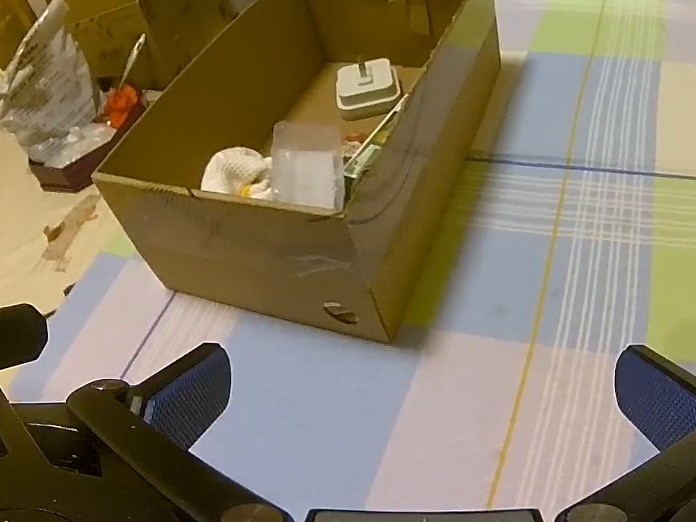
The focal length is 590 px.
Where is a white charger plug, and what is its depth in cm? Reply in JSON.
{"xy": [369, 84], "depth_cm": 57.6}
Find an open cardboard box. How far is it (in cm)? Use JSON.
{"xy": [275, 242], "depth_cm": 34.8}
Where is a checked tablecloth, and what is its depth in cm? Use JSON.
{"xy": [661, 215], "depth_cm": 44.3}
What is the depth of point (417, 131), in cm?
39.1
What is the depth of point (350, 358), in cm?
39.8
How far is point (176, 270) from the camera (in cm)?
43.2
